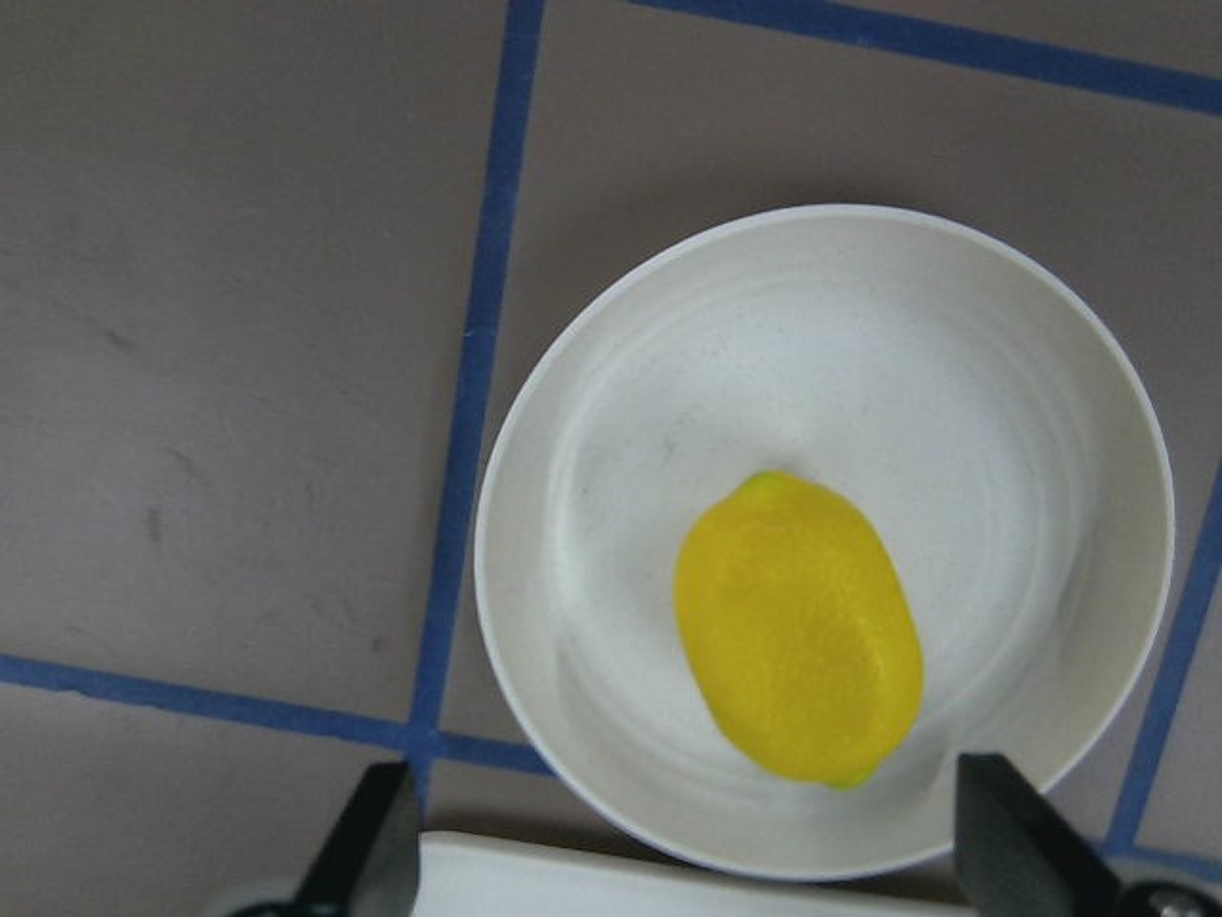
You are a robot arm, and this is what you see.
<question>would the yellow lemon at x=791, y=610 be more than 30 mm across
True or false?</question>
<answer>True</answer>
<question>Estimate the true distance between the yellow lemon at x=791, y=610 and the bowl at x=871, y=352. [mm] A rough figure will do.</question>
<answer>87 mm</answer>
<question>What length does the yellow lemon at x=791, y=610 have (mm)? A rough figure will do.</question>
<answer>81 mm</answer>
